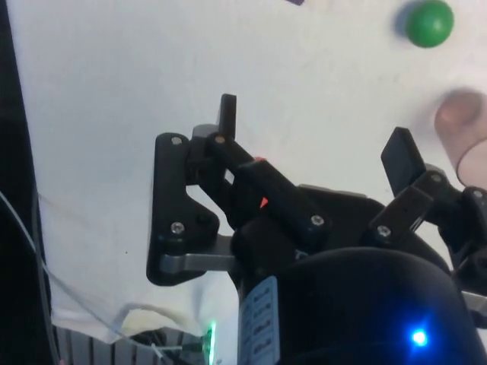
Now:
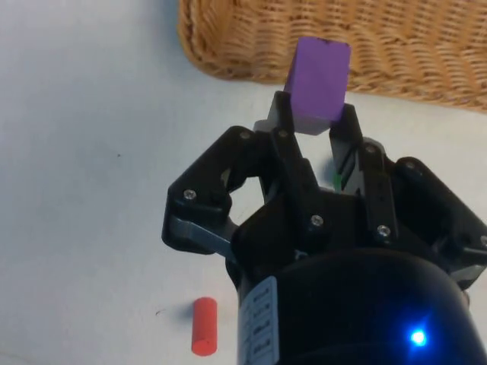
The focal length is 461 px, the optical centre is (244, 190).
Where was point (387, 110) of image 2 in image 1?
out of view
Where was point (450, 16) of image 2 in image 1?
out of view
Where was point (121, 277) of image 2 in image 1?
[176, 118]
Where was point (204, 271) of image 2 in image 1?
[257, 120]
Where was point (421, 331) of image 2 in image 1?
on the gripper
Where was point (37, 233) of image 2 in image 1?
[102, 56]
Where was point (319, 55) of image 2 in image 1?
out of view
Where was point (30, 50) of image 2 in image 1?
out of view
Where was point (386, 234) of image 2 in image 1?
on the gripper
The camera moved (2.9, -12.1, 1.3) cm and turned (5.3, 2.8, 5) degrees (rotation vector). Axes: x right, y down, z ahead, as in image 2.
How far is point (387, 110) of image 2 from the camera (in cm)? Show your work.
In image 1: out of view, so can't triangulate
Depth by eye ≈ 40.9 cm
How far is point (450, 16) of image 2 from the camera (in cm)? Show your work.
In image 1: out of view, so can't triangulate
Depth by eye ≈ 35.5 cm
